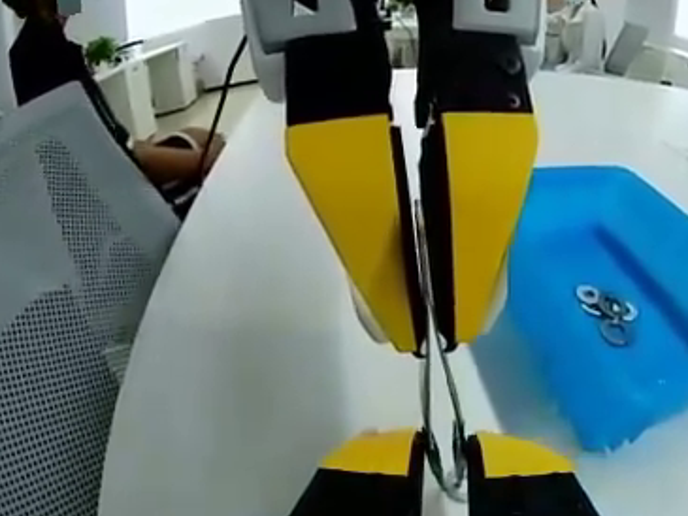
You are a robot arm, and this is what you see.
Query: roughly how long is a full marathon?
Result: about 42 kilometers
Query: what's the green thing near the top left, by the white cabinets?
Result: it looks like a leafy plant.
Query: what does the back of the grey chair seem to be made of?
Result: it looks like a woven mesh fabric.
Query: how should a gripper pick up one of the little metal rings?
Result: pinch it gently by the edges
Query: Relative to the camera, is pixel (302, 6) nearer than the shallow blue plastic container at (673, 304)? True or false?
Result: True.
